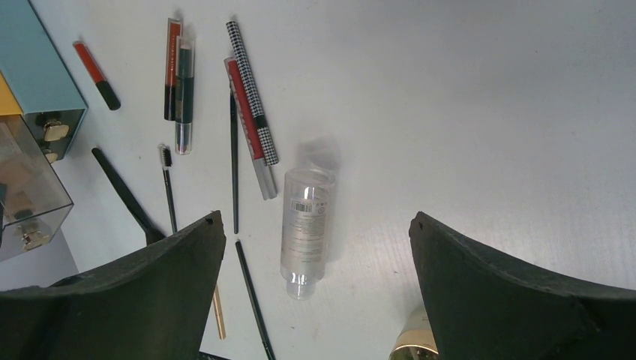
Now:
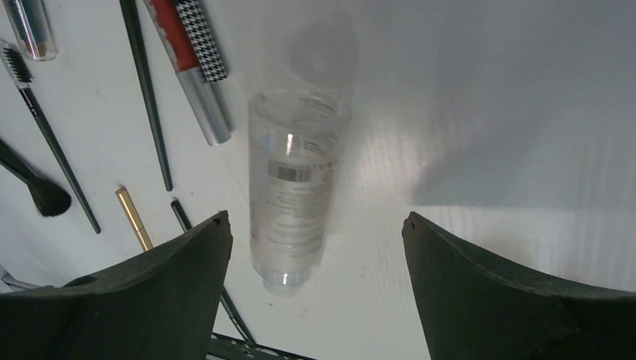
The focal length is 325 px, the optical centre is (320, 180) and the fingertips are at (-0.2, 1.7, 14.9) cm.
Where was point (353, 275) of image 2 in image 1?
[346, 293]
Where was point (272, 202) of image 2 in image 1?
[292, 224]
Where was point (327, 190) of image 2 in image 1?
[321, 219]
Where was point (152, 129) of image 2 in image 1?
[233, 193]
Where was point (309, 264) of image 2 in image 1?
[314, 271]
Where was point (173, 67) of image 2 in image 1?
[251, 157]
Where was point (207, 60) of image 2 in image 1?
[268, 154]
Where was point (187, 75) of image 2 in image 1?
[257, 161]
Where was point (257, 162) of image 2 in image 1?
[286, 204]
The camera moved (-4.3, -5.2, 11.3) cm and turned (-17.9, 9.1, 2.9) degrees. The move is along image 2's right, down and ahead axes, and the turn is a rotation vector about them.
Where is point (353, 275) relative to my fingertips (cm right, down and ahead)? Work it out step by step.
Match in image 1: (346, 293)
Lens distortion: small
With the camera's turn undone = (346, 293) rotated by (17.9, -9.1, -2.9) degrees = (297, 187)
Parallax in y = 187 - 275 = -88 px
Pixels from centre = 187 - 180 = 7 px
Depth = (focal length * move down - pixels from centre * move ahead) / parallax = (325 * (-5.2) - 7 * 11.3) / (-88) = (-1690 - 79.1) / (-88) = -1769.1 / (-88) = 20.1 cm
Right of the camera = (x - centre x) * depth / focal length = (353 - 320) * 20.1 / 325 = 2.0 cm
Down from the camera = (y - centre y) * depth / focal length = (275 - 180) * 20.1 / 325 = 5.9 cm
From the fingertips = (right, down, depth) - fingertips = (2.0, 5.9, 20.1) - (-0.2, 1.7, 14.9) = (2.2, 4.2, 5.2) cm
Is that point where the fingertips would close? no
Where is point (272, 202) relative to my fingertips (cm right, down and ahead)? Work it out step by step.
Match in image 1: (292, 224)
Lens distortion: small
With the camera's turn undone = (292, 224) rotated by (17.9, -9.1, -2.9) degrees = (238, 124)
Parallax in y = 124 - 202 = -78 px
Pixels from centre = 124 - 180 = -56 px
Depth = (focal length * move down - pixels from centre * move ahead) / parallax = (325 * (-5.2) - (-56) * 11.3) / (-78) = (-1690 - (-632.8)) / (-78) = -1057.2 / (-78) = 13.6 cm
Right of the camera = (x - centre x) * depth / focal length = (272 - 320) * 13.6 / 325 = -2.0 cm
Down from the camera = (y - centre y) * depth / focal length = (202 - 180) * 13.6 / 325 = 0.9 cm
From the fingertips = (right, down, depth) - fingertips = (-2.0, 0.9, 13.6) - (-0.2, 1.7, 14.9) = (-1.8, -0.8, -1.3) cm
Is that point where the fingertips would close? maybe
